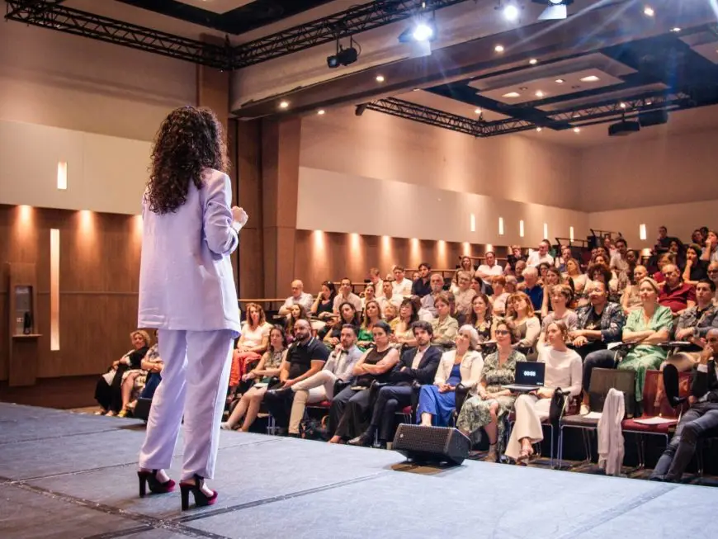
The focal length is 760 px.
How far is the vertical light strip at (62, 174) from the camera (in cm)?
988.3
